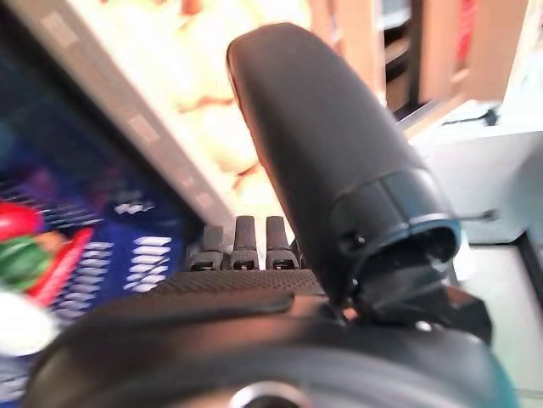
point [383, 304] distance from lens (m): 0.052
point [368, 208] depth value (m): 0.049
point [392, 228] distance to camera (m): 0.048
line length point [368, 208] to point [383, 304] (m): 0.020
